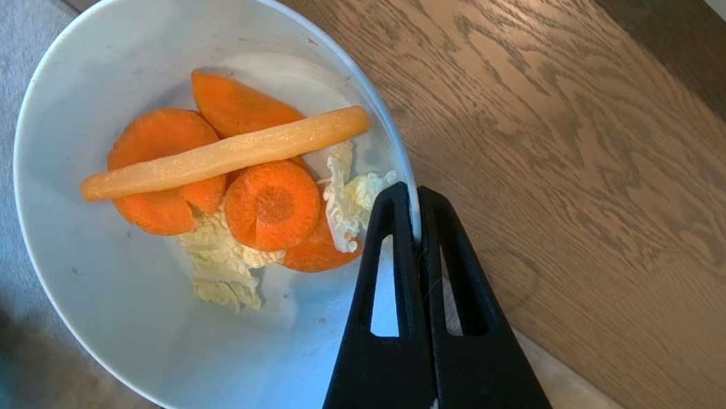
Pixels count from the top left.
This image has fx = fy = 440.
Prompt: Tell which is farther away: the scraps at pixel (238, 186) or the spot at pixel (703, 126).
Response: spot at pixel (703, 126)

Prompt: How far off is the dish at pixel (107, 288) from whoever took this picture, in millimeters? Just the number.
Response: 147

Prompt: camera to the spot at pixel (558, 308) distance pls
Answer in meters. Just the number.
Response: 0.729

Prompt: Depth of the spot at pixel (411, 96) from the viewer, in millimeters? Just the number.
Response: 622

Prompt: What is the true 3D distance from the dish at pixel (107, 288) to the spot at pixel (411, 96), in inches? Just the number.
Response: 20.9

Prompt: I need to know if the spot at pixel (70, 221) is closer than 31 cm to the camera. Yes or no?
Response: yes

